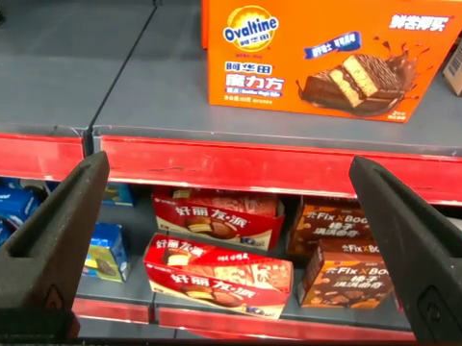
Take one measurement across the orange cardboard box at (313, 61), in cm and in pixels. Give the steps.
Actual size ≈ 16.9 cm
Edge pixels: (207, 61), (443, 61)
Size in pixels = 443 − 207 = 236 px
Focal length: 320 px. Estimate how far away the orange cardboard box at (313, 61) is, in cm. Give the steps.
Depth = focal length × actual size / size in pixels = 320 × 16.9 / 236 = 22.9 cm
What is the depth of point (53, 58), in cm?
35.3
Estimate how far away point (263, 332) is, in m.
0.55
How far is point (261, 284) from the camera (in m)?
0.47
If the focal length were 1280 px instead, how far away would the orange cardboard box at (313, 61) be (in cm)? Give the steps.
Depth = focal length × actual size / size in pixels = 1280 × 16.9 / 236 = 91.7 cm
